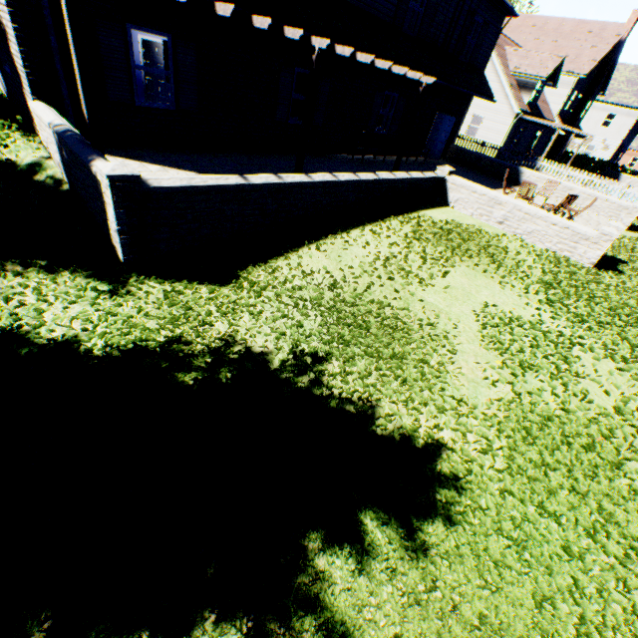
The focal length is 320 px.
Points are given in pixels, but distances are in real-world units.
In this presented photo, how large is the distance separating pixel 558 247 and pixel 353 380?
27.9 ft

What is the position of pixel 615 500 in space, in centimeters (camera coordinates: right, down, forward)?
(332, 204, 357)

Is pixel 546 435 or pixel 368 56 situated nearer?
pixel 546 435

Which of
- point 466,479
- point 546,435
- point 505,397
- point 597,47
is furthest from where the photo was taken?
point 597,47

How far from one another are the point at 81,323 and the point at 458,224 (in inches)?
368

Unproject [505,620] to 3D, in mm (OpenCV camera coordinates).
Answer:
(1568, 2529, 2676)

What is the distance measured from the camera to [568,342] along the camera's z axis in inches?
223

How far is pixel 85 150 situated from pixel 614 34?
1699 inches

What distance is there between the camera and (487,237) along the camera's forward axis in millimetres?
8883

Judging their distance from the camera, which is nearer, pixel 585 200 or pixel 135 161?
pixel 135 161

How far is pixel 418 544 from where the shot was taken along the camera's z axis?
9.92ft

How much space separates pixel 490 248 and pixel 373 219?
10.1 feet

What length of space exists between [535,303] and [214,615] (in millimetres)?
7171

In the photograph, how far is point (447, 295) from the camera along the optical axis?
6289 mm

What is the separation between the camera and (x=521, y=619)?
2707 millimetres

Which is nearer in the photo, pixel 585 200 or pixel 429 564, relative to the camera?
pixel 429 564

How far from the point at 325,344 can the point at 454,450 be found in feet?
7.15

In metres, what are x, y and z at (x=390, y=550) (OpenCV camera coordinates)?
(0.66, 2.16, 2.97)

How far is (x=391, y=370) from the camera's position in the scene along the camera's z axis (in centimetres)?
460

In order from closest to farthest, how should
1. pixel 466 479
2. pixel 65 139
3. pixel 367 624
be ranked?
pixel 367 624
pixel 466 479
pixel 65 139

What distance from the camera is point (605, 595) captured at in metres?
2.88

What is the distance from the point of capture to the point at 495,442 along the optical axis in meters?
3.95

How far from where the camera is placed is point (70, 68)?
7.04 m
